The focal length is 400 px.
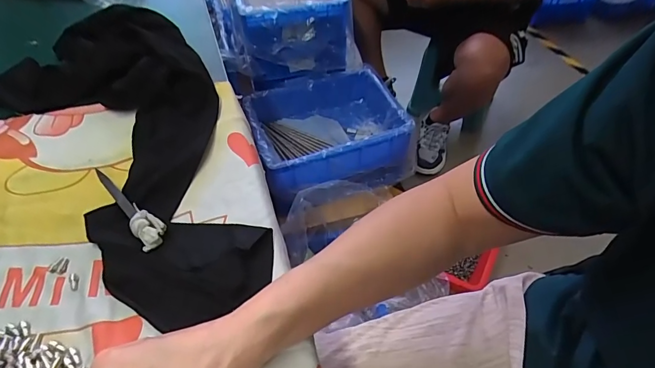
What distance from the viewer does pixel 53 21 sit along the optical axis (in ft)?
1.913

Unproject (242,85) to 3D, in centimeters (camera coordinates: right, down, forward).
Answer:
(-26.1, -30.2, 121.3)

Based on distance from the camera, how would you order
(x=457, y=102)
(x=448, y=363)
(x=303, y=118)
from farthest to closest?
(x=303, y=118)
(x=457, y=102)
(x=448, y=363)

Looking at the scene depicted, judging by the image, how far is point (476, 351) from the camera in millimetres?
426

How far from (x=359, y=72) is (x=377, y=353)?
36.37 inches

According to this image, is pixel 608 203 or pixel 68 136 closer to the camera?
pixel 608 203

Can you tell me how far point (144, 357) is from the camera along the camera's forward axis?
205 millimetres

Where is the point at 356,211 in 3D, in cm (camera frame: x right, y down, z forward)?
(8.1, 7.7, 112.0)

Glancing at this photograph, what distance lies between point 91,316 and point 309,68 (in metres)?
0.996

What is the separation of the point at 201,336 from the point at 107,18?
1.468ft

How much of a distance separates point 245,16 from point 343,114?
39.6 cm

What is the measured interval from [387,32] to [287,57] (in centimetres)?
44.4

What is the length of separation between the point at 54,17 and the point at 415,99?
116.4 centimetres

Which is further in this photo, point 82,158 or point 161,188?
point 82,158

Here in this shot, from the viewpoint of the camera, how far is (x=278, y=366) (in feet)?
0.861

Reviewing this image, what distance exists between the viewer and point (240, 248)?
12.18 inches

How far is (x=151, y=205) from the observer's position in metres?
0.340

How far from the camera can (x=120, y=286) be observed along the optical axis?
0.296 m

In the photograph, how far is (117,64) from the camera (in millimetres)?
435

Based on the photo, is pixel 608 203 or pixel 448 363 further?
pixel 448 363

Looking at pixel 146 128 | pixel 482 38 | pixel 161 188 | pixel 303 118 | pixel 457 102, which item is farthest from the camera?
pixel 303 118

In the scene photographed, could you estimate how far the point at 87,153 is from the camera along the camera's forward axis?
1.299 ft

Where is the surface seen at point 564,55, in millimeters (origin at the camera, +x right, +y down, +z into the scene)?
(994, -539, 1663)
